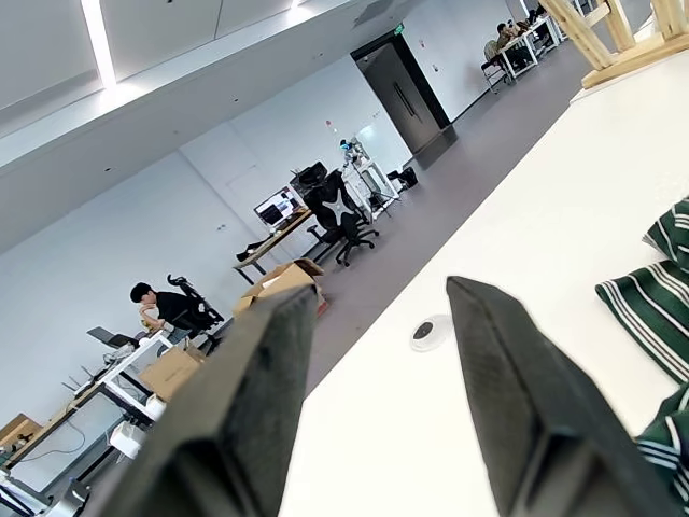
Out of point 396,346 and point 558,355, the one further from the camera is point 396,346.
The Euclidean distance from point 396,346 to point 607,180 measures 36.7 cm.
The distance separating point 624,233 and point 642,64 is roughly 75.1 cm.
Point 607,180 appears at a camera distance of 44.7 cm.
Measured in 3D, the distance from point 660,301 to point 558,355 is 27.4 cm.
